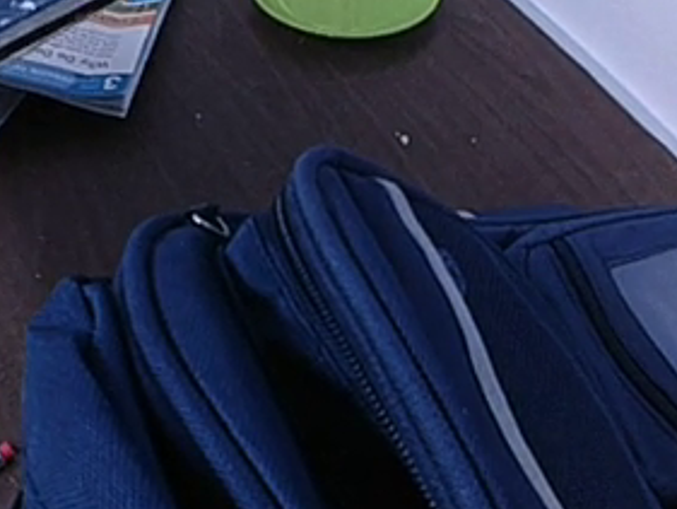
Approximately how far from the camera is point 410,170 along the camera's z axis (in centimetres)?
53.7

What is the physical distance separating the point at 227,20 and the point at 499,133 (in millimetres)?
232

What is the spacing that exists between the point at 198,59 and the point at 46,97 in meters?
0.116

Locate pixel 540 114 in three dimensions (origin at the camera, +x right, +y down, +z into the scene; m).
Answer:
(0.146, -0.103, 0.580)

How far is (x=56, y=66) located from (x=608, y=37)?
419mm

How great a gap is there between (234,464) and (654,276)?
272mm

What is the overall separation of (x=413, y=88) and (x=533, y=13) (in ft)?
0.564

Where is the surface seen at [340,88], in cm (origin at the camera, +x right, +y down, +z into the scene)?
(0.2, -12.0, 58.3)

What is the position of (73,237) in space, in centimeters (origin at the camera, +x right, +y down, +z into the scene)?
(-16.3, -1.2, 48.9)

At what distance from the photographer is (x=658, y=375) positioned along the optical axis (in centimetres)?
29.4

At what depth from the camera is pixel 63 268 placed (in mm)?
474

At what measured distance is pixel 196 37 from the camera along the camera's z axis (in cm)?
61.4

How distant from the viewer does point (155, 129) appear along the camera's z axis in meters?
0.548

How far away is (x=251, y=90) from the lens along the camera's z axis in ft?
1.895

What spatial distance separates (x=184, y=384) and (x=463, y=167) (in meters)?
0.452

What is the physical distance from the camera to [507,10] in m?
0.660

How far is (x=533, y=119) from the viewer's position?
575mm

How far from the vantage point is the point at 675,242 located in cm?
34.7
